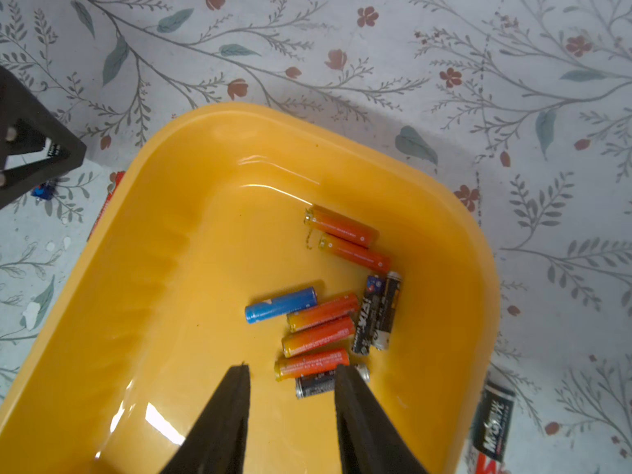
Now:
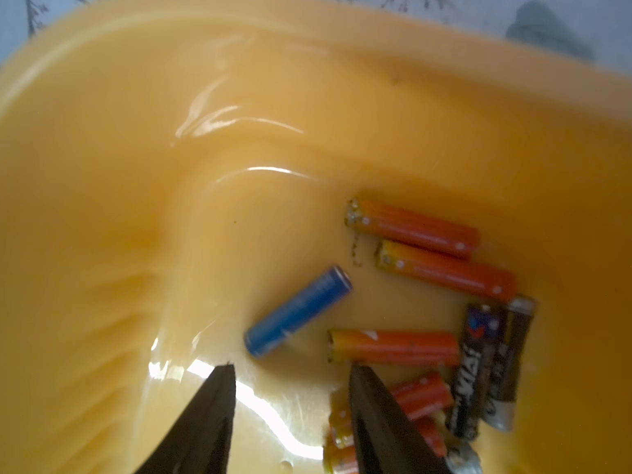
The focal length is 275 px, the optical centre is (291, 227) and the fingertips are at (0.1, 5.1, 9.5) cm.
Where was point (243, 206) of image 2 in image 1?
[246, 205]
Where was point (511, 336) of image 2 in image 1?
[388, 292]
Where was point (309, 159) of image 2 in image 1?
[287, 183]
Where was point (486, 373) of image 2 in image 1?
[374, 313]
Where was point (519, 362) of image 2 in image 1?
[392, 308]
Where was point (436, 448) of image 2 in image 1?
[344, 359]
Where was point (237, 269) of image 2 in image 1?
[237, 244]
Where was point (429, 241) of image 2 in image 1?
[347, 235]
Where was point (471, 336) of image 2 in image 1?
[367, 291]
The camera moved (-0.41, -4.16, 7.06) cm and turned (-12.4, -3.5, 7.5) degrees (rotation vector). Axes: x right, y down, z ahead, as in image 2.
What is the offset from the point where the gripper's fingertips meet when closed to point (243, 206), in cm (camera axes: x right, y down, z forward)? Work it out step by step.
Same point in image 1: (246, 205)
Lens distortion: small
Corrected for the turn = (246, 205) rotated by (12.4, 3.5, -7.5) degrees = (255, 149)
Disparity in y = 149 - 206 = -57 px
Pixels from centre = 149 - 227 = -78 px
Depth = (focal length * move down - pixels from centre * move ahead) / disparity = (275 * (-4.16) - (-78) * 7.06) / (-57) = (-1144 - (-550.68)) / (-57) = -593.32 / (-57) = 10.4 cm
Right of the camera = (x - centre x) * depth / focal length = (243 - 291) * 10.4 / 275 = -1.8 cm
Down from the camera = (y - centre y) * depth / focal length = (206 - 227) * 10.4 / 275 = -0.8 cm
Offset = (right, down, depth) - fingertips = (-1.8, -0.8, 10.4) - (0.1, 5.1, 9.5) = (-1.9, -5.9, 0.9) cm
Would the fingertips close on that exact spot? no
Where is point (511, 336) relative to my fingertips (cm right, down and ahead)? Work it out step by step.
Same point in image 1: (388, 292)
Lens distortion: small
Corrected for the turn = (388, 292) rotated by (12.4, 3.5, -7.5) degrees = (409, 218)
Disparity in y = 218 - 336 = -118 px
Pixels from centre = 218 - 227 = -9 px
Depth = (focal length * move down - pixels from centre * move ahead) / disparity = (275 * (-4.16) - (-9) * 7.06) / (-118) = (-1144 - (-63.54)) / (-118) = -1080.46 / (-118) = 9.2 cm
Right of the camera ~ 7.4 cm
Down from the camera ~ 3.4 cm
Offset = (right, down, depth) - fingertips = (7.4, 3.4, 9.2) - (0.1, 5.1, 9.5) = (7.3, -1.7, -0.3) cm
Would the fingertips close on that exact spot? no
